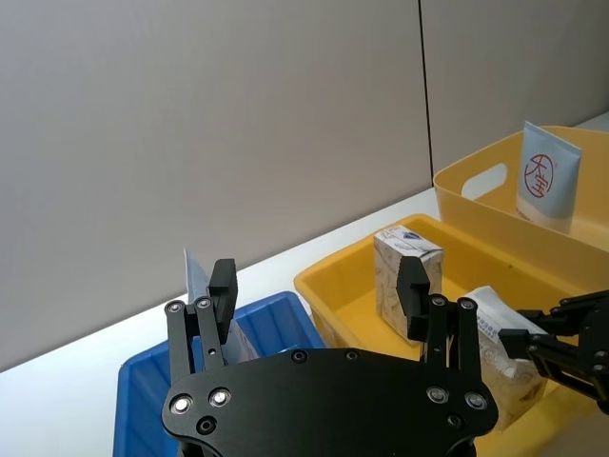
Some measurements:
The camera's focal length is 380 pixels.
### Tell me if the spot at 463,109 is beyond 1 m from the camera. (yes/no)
No

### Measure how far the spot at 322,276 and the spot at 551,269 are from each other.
0.202 m

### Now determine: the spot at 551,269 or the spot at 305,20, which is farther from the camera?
The spot at 305,20

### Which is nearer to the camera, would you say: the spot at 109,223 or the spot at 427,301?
The spot at 427,301

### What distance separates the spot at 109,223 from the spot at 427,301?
0.398 m

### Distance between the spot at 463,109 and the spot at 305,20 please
0.284 m

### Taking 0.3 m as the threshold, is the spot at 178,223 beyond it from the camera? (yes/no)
Yes

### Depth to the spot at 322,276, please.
0.390 m

